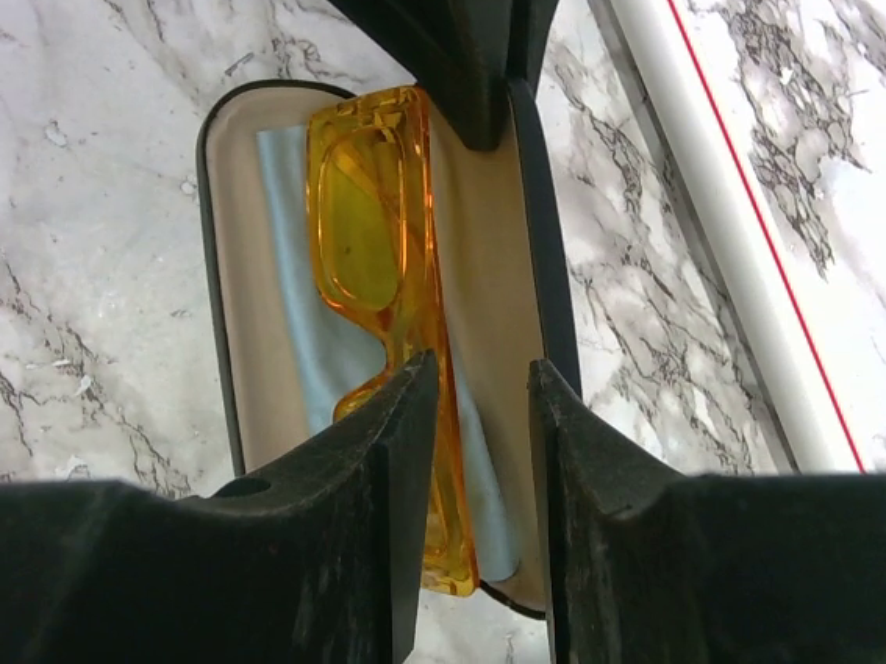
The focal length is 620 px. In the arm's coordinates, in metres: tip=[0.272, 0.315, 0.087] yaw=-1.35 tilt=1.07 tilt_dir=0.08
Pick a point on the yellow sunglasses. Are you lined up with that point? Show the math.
Yellow sunglasses: pixel (375, 250)
Spot straight below the gripper: (454, 380)
Offset right in the image: about -0.025 m
Offset up in the image: about 0.037 m
Image right, in the arm's axes = (cos(yaw), sin(yaw)) = (cos(-1.35), sin(-1.35)) = (0.219, -0.976)
Image up, in the arm's axes = (-sin(yaw), cos(yaw)) = (0.976, 0.219)
Move = offset right * image right + offset up * image up = -0.025 * (0.219, -0.976) + 0.037 * (0.976, 0.219) = (0.031, 0.033) m
Target = tip + move = (0.272, 0.315) + (0.031, 0.033) = (0.303, 0.348) m
Distance to move = sqrt(0.031^2 + 0.033^2) = 0.045 m
Lined up (within 0.02 m)? 0.045 >= 0.02, so no
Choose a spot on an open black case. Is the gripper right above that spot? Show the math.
Open black case: pixel (235, 321)
Spot straight below the gripper: (454, 380)
Offset right in the image: about -0.063 m
Offset up in the image: about 0.016 m
Image right, in the arm's axes = (cos(yaw), sin(yaw)) = (cos(-1.35), sin(-1.35)) = (0.219, -0.976)
Image up, in the arm's axes = (-sin(yaw), cos(yaw)) = (0.976, 0.219)
Move = offset right * image right + offset up * image up = -0.063 * (0.219, -0.976) + 0.016 * (0.976, 0.219) = (0.002, 0.065) m
Target = tip + move = (0.272, 0.315) + (0.002, 0.065) = (0.274, 0.380) m
Distance to move = sqrt(0.002^2 + 0.065^2) = 0.065 m
Lined up (within 0.02 m)? 0.065 >= 0.02, so no
